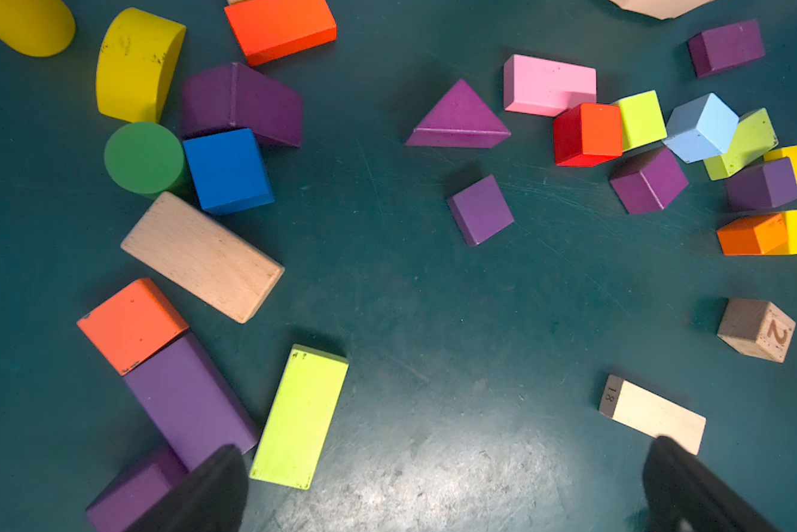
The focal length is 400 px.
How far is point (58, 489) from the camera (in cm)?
18.2
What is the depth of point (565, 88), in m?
0.253
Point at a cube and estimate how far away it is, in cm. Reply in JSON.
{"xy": [703, 122], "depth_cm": 26.5}
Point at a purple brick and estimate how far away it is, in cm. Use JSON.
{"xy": [647, 182], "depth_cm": 25.1}
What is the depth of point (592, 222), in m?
0.272
